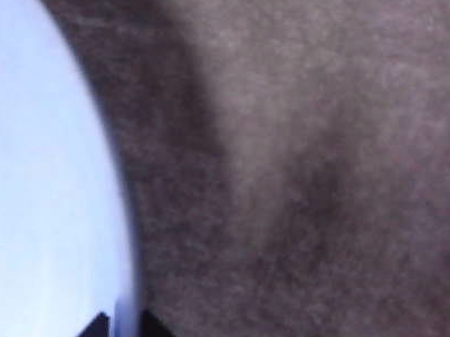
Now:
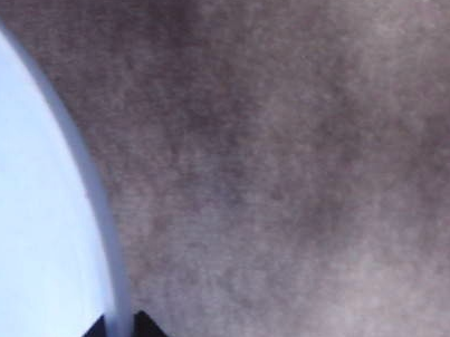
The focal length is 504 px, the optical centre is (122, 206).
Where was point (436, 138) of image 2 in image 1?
out of view
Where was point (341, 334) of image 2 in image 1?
out of view
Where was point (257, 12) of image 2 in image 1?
[318, 131]
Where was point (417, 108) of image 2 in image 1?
out of view
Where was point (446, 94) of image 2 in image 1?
out of view
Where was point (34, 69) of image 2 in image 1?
moved
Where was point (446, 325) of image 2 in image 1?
out of view
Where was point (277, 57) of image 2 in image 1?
[340, 214]
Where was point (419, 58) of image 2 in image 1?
out of view
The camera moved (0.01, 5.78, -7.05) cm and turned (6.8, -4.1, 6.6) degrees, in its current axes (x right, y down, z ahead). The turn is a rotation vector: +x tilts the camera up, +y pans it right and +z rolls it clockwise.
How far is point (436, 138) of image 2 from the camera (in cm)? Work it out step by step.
Match in image 1: out of view, so can't triangulate
Depth ≈ 14.5 cm
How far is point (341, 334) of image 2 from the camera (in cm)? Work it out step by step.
Match in image 1: out of view, so can't triangulate
Depth ≈ 16.6 cm
